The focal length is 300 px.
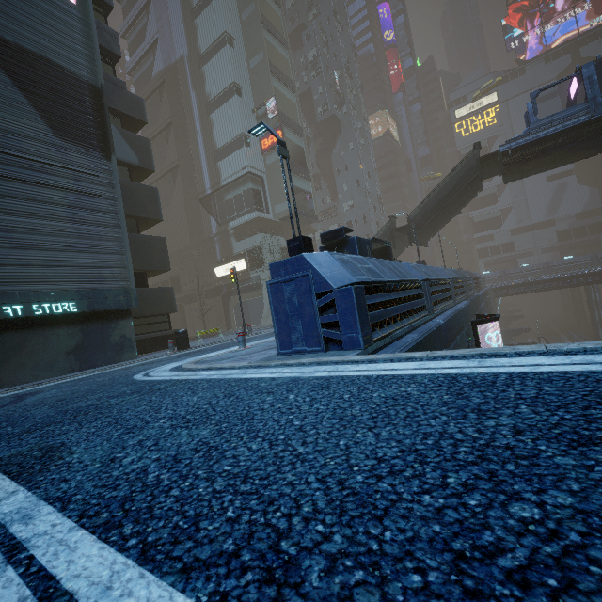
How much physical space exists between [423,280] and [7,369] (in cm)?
1406

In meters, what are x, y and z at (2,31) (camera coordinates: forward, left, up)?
(10.57, 10.49, 9.46)

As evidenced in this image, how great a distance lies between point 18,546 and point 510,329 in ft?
181

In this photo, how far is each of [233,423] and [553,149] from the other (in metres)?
25.3

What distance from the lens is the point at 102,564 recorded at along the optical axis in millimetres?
1219

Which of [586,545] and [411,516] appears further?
[411,516]

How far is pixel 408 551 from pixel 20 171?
14.7 m

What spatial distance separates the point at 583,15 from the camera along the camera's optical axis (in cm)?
6369

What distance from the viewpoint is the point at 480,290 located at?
98.9ft

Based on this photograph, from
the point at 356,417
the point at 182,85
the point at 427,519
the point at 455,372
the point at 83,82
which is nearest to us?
the point at 427,519

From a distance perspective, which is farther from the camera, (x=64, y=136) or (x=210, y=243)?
(x=210, y=243)

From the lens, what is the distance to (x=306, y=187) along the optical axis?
38469mm

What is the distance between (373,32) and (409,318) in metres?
95.8

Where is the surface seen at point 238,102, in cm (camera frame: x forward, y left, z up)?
(3419, 710, 2249)

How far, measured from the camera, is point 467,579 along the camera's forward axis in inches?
35.5

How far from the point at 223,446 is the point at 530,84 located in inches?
3933

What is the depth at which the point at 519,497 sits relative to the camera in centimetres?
120

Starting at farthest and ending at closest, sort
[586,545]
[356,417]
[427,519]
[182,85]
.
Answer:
1. [182,85]
2. [356,417]
3. [427,519]
4. [586,545]

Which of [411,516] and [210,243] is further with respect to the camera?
[210,243]

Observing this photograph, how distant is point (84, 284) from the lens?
11391 mm

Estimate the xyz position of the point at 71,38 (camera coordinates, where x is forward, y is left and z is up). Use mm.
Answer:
(12438, 9464, 10863)

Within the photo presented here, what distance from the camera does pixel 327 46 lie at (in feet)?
160

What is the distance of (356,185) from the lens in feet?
158
